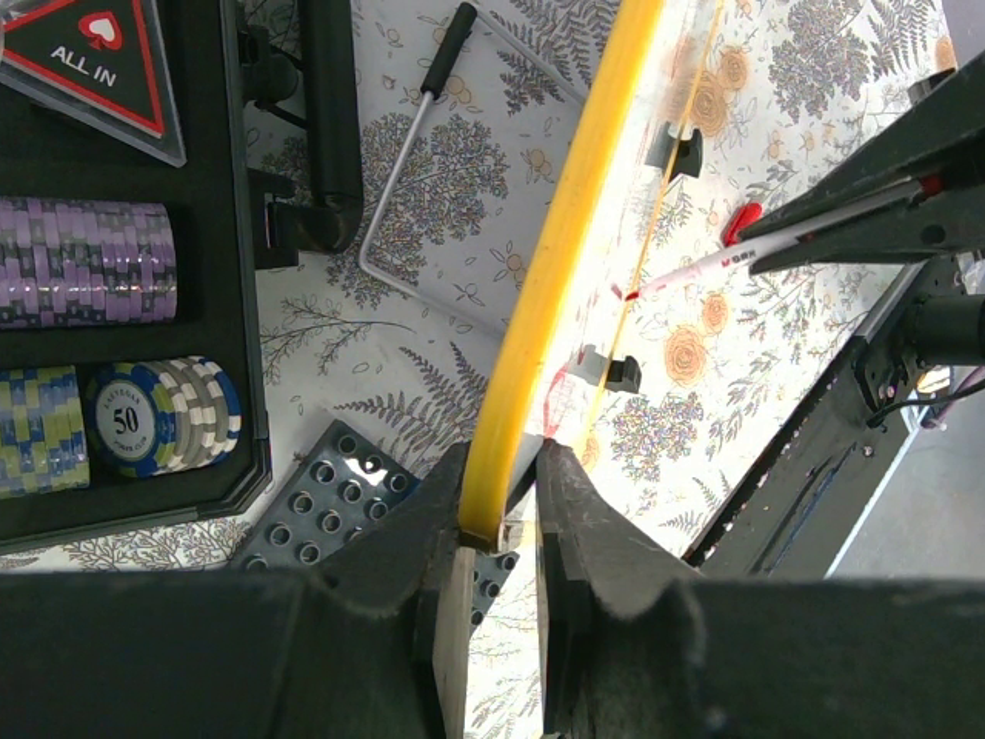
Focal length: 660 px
The open black case at pixel (x=242, y=233) lies ahead of the gripper tips, along the gripper axis, by 10.9 centimeters.
For alignment with the open black case at pixel (x=242, y=233), the direction of travel is left.
